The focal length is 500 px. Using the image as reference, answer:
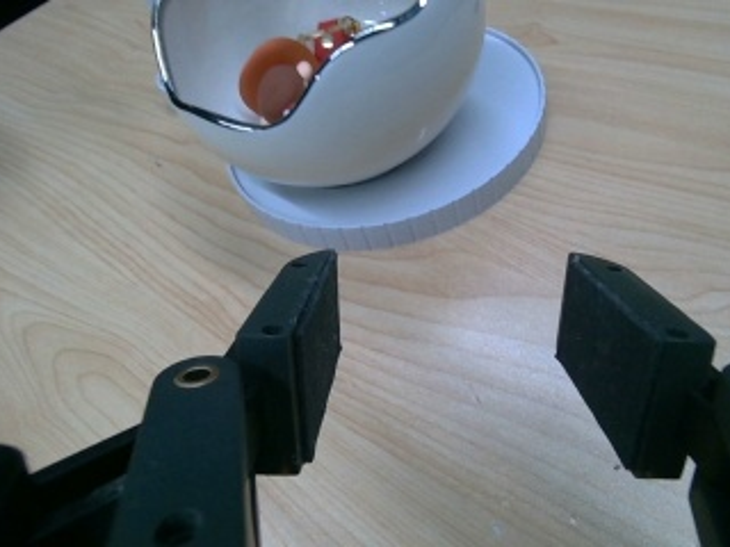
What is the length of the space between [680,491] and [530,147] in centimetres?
14.8

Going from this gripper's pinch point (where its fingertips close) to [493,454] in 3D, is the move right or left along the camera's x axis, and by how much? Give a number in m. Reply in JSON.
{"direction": "right", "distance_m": 0.023}

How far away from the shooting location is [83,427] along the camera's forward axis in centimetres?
20.8

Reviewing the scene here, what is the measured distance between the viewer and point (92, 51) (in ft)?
1.40

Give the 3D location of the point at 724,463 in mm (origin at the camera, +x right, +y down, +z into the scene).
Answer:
(49, 26, 63)

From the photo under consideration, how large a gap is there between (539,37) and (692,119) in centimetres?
10.7

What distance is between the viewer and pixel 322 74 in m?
0.16

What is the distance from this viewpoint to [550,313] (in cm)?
18.1

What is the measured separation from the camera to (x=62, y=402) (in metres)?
0.22

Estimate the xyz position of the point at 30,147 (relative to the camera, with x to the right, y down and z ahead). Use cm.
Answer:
(-22.6, -8.6, 35.7)

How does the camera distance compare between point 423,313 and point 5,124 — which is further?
point 5,124

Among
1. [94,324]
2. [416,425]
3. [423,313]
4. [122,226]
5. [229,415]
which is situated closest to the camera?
[229,415]

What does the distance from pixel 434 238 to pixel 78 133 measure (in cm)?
27.3

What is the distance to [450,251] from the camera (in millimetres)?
210

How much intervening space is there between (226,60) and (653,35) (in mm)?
228

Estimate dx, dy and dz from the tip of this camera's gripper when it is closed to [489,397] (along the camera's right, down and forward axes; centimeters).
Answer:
(2.4, 3.7, 5.8)

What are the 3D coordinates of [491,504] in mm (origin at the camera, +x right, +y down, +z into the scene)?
(39, 71, 149)

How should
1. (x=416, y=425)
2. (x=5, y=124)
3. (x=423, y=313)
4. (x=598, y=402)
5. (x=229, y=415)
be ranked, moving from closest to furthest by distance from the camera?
(x=229, y=415) < (x=598, y=402) < (x=416, y=425) < (x=423, y=313) < (x=5, y=124)

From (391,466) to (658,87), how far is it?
0.724ft

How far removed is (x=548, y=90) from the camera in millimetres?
254

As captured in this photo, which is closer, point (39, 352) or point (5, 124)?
point (39, 352)

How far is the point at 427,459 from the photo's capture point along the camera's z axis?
16.3 centimetres

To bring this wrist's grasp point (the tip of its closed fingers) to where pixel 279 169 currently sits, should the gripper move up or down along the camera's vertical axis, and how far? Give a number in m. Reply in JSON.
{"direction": "up", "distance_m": 0.046}

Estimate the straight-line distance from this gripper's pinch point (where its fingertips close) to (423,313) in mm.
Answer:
85

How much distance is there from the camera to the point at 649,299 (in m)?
0.08

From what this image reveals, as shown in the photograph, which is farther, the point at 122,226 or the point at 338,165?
the point at 122,226

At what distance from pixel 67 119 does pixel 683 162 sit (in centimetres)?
38.8
